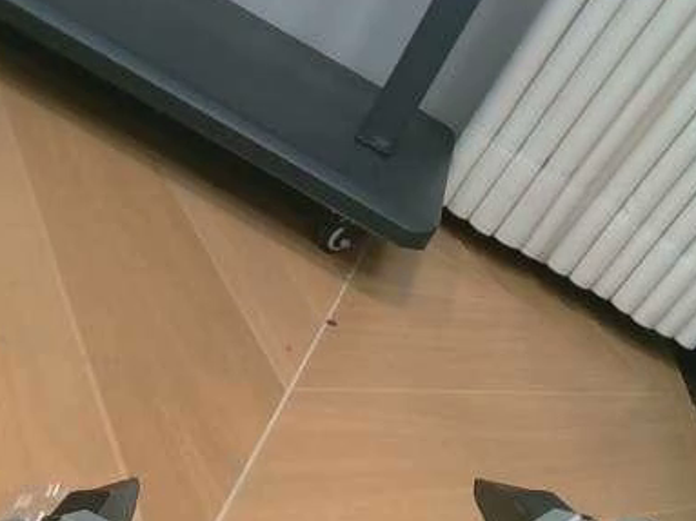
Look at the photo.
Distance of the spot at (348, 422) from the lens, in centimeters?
Estimated at 50.1 cm.
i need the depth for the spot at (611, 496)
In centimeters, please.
About 60.4 cm from the camera.
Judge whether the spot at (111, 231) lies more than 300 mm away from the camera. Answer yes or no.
yes
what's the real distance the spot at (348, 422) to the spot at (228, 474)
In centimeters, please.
My estimate is 12.3 cm.
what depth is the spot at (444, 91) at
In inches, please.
I'd estimate 40.7 in.
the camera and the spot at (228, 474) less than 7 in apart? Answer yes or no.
no
